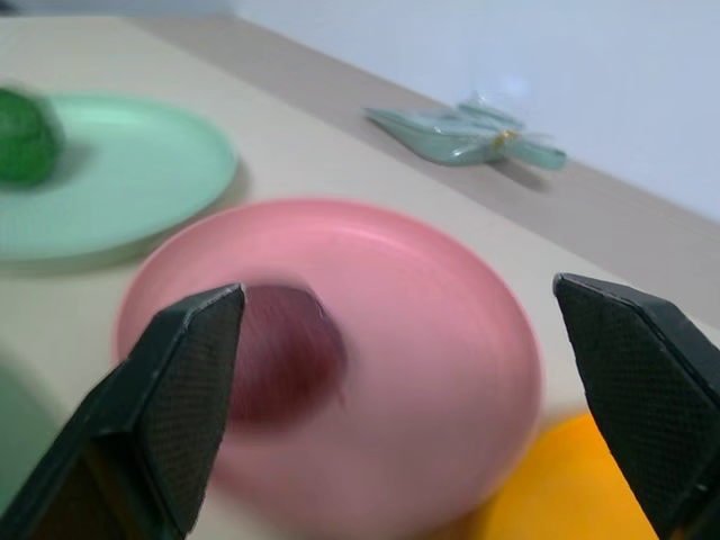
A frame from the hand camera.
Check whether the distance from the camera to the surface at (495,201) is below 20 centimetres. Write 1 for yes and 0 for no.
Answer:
0
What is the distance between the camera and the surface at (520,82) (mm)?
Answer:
Roughly 492 millimetres.
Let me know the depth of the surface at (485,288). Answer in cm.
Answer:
Estimated at 25.3 centimetres.
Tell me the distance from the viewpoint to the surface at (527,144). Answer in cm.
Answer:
I'd estimate 43.7 centimetres.
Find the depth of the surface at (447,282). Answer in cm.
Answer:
26.1 centimetres.
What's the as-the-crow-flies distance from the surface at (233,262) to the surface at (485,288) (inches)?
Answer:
Close to 5.6 inches.
